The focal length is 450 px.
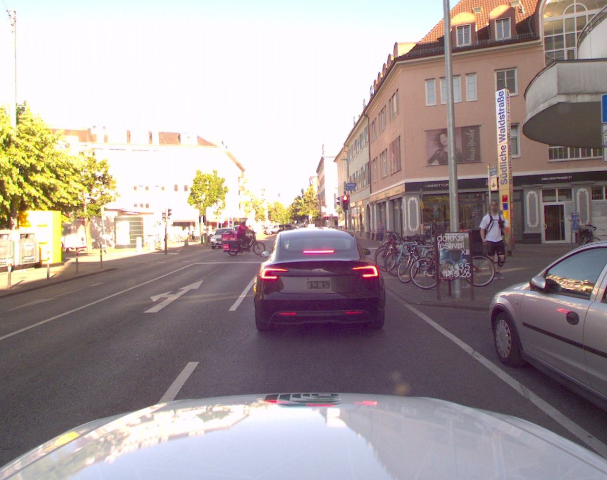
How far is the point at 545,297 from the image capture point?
4.06 metres

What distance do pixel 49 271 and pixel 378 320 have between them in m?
15.9

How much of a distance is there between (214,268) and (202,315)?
348 inches

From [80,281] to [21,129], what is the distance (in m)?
8.95

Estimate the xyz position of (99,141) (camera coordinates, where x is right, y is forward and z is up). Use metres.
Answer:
(-35.48, 77.20, 16.96)

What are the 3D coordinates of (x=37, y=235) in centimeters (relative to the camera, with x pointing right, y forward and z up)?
(-1147, 1921, 20)

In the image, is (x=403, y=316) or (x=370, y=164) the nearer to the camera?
(x=403, y=316)

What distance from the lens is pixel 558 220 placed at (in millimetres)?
28850

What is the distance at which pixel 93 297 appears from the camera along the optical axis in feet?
34.9

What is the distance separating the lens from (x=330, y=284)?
5.83m

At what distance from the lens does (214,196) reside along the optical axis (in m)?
44.1

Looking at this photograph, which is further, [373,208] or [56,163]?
[373,208]

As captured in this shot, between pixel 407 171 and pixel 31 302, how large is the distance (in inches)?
853

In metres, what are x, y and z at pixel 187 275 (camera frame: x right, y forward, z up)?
(-3.75, 14.63, -1.11)

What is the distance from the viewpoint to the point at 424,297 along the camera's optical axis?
350 inches

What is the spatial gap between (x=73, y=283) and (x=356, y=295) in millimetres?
11717

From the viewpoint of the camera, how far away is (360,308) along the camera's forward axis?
19.4ft

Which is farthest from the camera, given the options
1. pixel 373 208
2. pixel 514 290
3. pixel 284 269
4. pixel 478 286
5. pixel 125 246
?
pixel 373 208

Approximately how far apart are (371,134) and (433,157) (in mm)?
12974

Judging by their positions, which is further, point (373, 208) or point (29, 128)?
point (373, 208)

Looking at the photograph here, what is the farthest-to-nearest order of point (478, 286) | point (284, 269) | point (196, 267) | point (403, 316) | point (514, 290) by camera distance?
point (196, 267) > point (478, 286) > point (403, 316) > point (284, 269) > point (514, 290)

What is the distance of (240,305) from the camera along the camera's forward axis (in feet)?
28.3

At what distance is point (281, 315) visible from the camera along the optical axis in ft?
19.3
